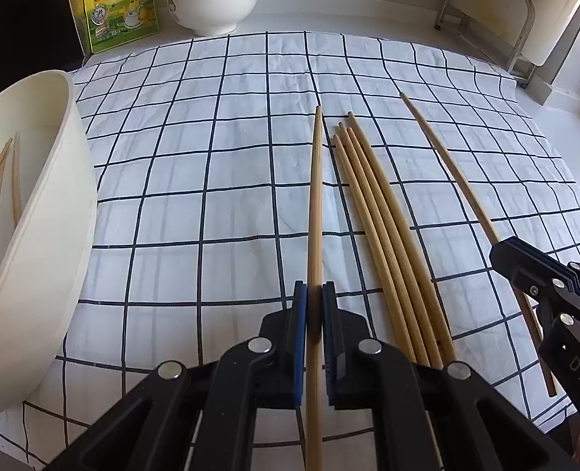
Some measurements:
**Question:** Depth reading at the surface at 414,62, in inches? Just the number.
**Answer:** 11.5

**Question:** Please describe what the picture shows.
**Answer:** A black gripper is over a thin wooden stick on a white cloth with a dark grid pattern, with more sticks to the right and a large white container at the left edge.

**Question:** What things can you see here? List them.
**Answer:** There are several thin wooden sticks, a white cloth with dark grid lines, parts of some white containers, a green and yellow item at the top left, and black gripper parts.

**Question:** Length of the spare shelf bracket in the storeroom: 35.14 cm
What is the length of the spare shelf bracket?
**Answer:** 35.14 cm

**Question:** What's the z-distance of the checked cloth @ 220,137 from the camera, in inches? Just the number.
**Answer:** 8.5

